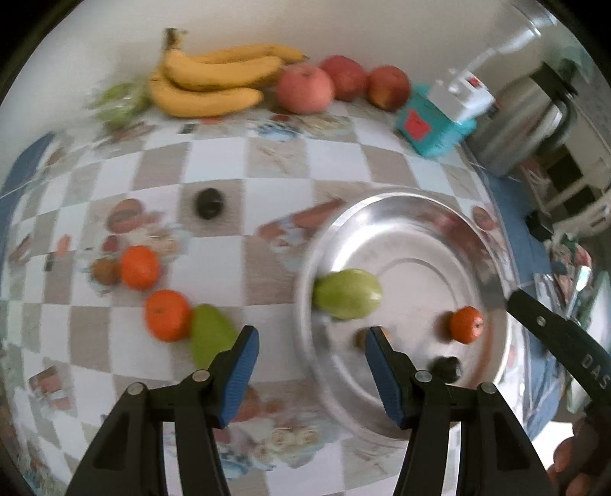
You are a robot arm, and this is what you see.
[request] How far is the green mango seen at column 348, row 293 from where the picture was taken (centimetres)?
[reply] 16.3
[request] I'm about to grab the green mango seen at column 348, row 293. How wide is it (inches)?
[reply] 1.5
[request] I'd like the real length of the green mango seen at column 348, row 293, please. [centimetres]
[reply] 5.3
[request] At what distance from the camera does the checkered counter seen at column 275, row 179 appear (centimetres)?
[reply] 21.9
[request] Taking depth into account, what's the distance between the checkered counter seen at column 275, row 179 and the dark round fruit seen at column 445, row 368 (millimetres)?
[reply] 246
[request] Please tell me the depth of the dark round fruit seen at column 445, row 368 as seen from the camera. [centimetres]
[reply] 17.9
